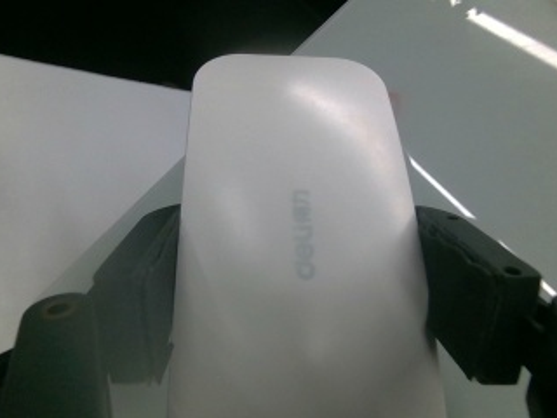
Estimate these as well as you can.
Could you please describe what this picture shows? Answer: A smooth white object with rounded corners and faint grey lettering is positioned between two dark gripper jaws, above pale surfaces.
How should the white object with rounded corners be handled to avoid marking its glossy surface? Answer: Grip it gently by its sides.
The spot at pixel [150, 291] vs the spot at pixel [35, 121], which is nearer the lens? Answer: the spot at pixel [150, 291]
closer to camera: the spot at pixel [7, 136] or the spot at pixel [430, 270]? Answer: the spot at pixel [430, 270]
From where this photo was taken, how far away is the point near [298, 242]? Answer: 8.4 cm
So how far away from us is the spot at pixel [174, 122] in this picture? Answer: 47.6 cm
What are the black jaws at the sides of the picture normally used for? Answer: Gripping and holding objects.
